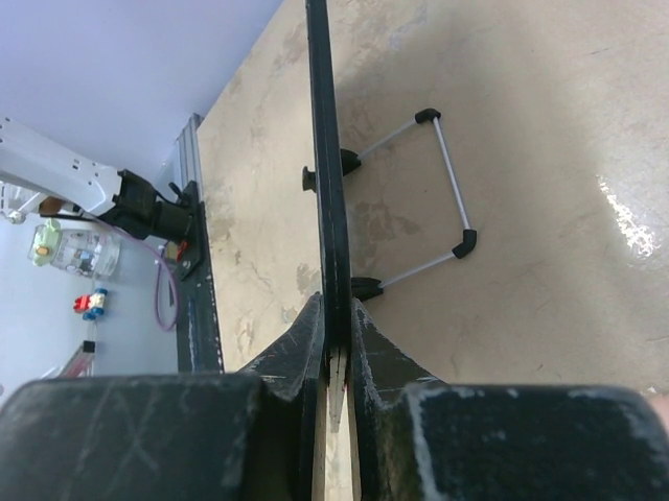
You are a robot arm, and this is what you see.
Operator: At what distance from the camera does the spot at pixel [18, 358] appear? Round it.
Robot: 1.02 m
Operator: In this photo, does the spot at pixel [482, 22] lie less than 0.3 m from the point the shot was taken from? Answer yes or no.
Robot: no
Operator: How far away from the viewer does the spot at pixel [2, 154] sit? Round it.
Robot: 0.50 m
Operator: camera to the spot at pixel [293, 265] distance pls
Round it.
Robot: 0.50 m
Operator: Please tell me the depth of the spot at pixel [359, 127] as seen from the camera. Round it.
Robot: 0.47 m
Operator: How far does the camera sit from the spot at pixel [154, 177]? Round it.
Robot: 0.97 m
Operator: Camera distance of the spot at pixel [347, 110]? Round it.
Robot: 0.50 m
